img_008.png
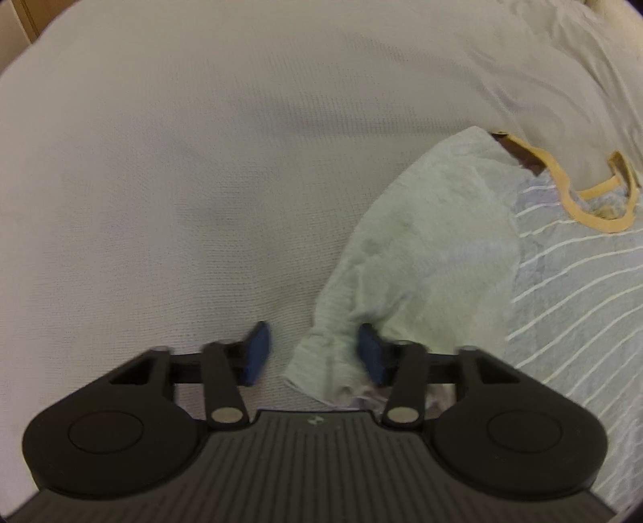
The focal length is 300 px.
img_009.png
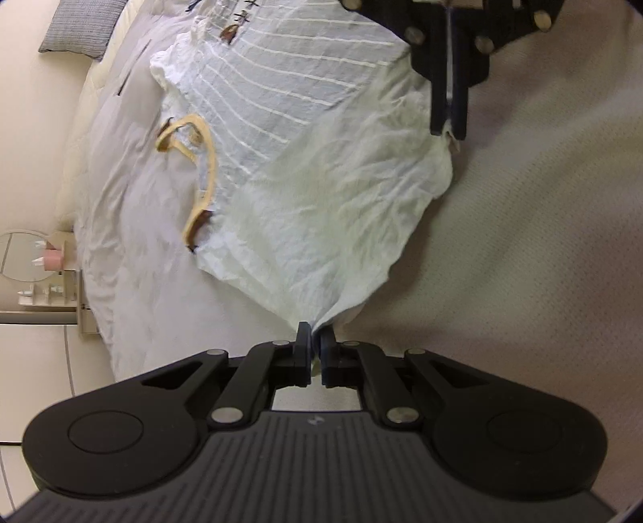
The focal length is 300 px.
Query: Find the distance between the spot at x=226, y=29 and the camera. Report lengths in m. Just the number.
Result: 0.33
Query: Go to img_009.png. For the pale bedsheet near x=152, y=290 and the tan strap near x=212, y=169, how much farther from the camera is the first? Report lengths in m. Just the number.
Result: 0.15
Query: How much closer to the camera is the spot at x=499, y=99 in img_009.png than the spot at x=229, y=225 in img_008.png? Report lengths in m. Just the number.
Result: 0.08
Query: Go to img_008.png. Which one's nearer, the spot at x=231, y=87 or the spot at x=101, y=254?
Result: spot at x=101, y=254
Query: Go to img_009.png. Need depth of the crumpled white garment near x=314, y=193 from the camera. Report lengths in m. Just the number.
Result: 0.18
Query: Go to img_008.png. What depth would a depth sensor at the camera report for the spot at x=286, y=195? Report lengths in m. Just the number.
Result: 0.19
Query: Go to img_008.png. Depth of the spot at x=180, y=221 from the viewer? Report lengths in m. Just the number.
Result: 0.19
